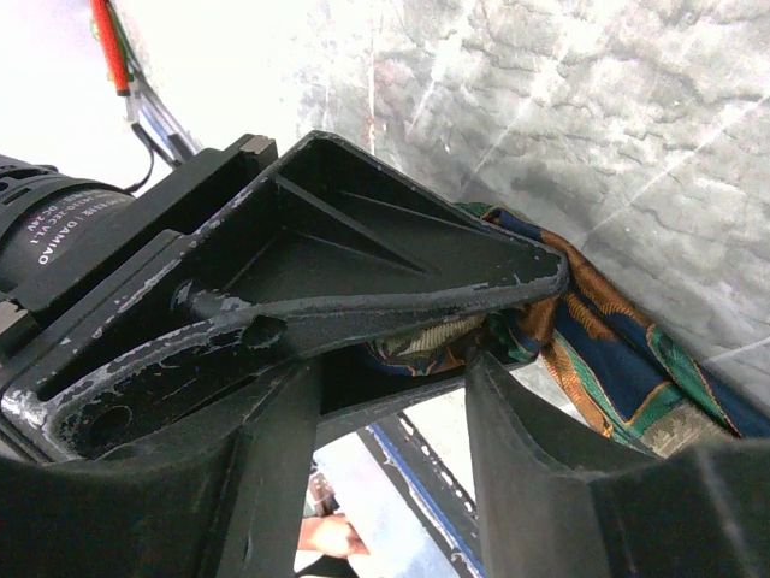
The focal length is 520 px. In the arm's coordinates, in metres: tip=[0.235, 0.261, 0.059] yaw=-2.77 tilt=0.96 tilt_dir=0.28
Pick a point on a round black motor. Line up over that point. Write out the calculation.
Round black motor: at (1, 228)
Spot straight below the gripper: (392, 352)
Offset right in the picture ≈ -0.071 m
Offset up in the picture ≈ 0.033 m
Picture right, in the arm's axes = (cos(yaw), sin(yaw)) = (cos(-2.77), sin(-2.77)) = (-0.932, -0.363)
Picture up, in the arm's axes = (-sin(yaw), cos(yaw)) = (0.363, -0.932)
Move = offset right × picture right + offset up × picture up = -0.071 × (-0.932, -0.363) + 0.033 × (0.363, -0.932) = (0.078, -0.005) m
Goal = tip + move = (0.235, 0.261) + (0.078, -0.005) = (0.313, 0.256) m
Length of the move = √(0.078² + (-0.005)²) = 0.078 m
Lined up before the move (within 0.02 m)? 0.078 ≥ 0.02, so no
